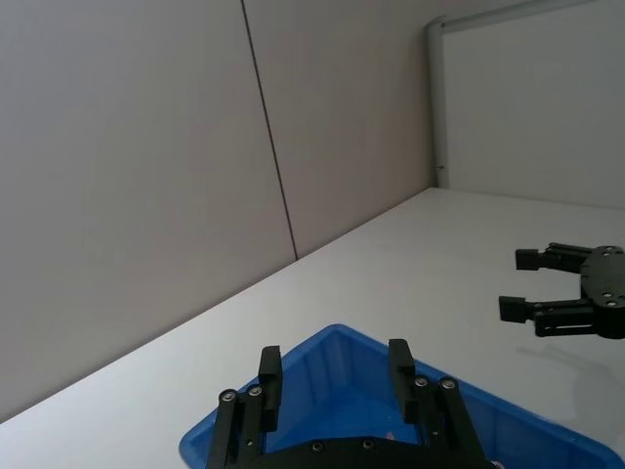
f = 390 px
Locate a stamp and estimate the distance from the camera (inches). Not visible.
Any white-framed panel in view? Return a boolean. True
